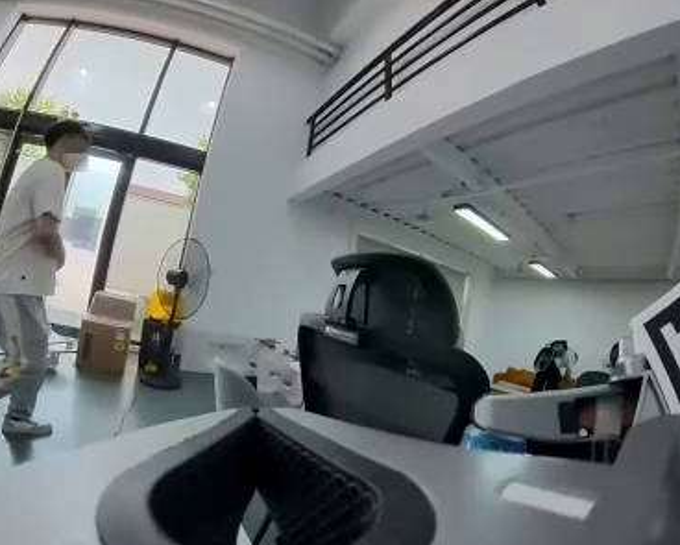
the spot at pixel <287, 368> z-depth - 302.1 cm.
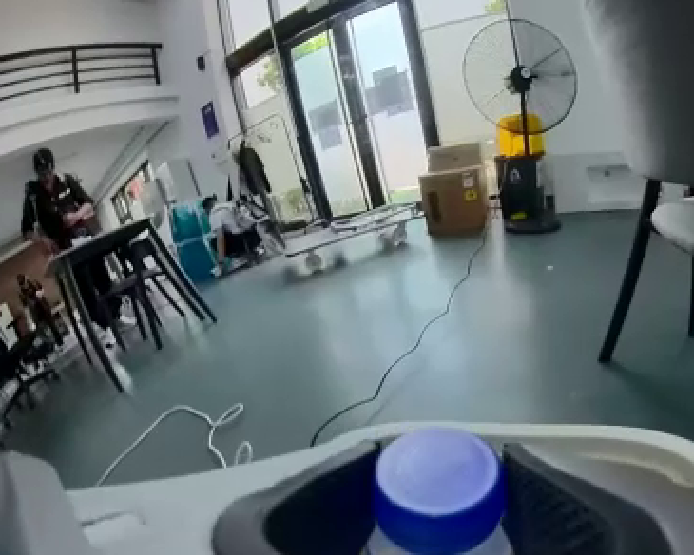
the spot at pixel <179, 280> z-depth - 187.8 cm.
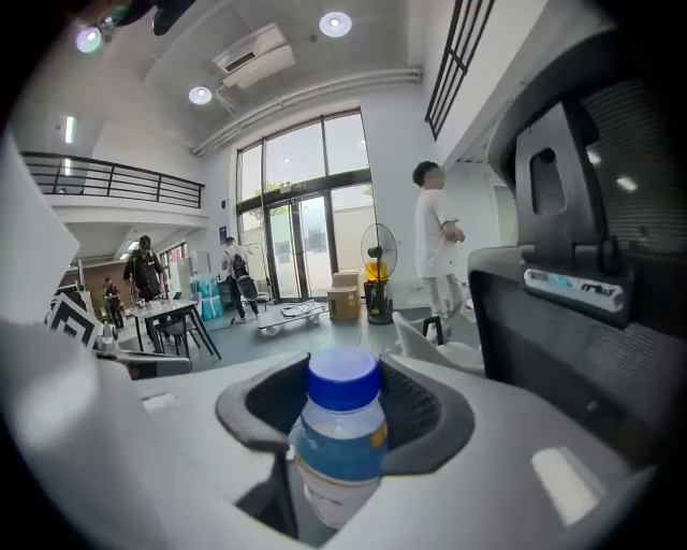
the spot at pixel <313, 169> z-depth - 335.3 cm.
